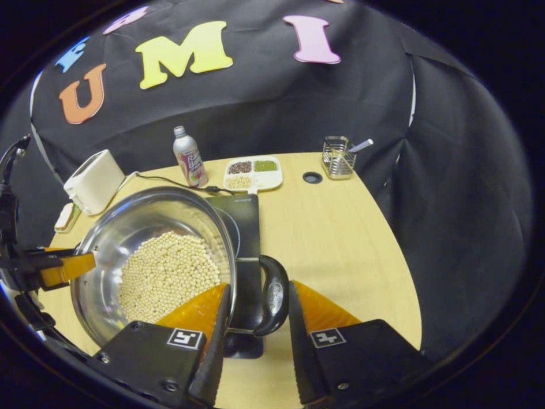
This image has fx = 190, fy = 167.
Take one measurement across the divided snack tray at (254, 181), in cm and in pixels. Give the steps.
Physical size ~ 15.7 cm
Opposite edges: (224, 175), (282, 175)
Size in pixels = 282 - 224 = 58 px
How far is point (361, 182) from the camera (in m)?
0.425
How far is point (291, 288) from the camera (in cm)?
12.5
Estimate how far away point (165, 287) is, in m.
0.188
